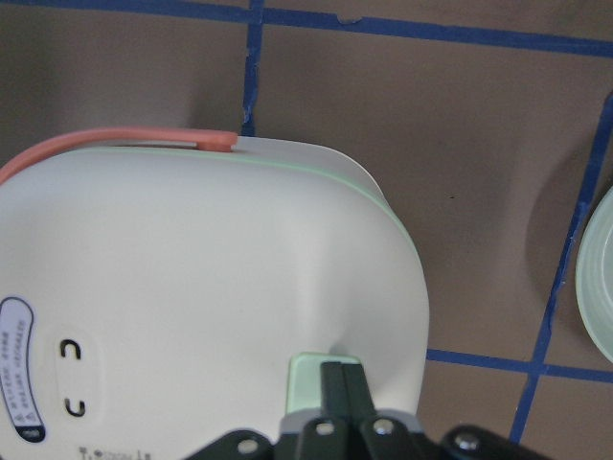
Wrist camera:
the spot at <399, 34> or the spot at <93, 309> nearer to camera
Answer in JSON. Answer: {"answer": "spot at <93, 309>"}
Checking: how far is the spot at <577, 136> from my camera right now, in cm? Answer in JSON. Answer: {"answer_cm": 29.7}
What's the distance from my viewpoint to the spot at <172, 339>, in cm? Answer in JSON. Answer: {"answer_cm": 16.3}
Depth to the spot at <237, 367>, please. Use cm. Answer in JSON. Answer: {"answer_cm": 16.4}
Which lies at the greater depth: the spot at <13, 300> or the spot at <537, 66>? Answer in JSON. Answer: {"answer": "spot at <537, 66>"}
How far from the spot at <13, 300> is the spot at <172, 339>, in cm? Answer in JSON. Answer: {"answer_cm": 6.2}
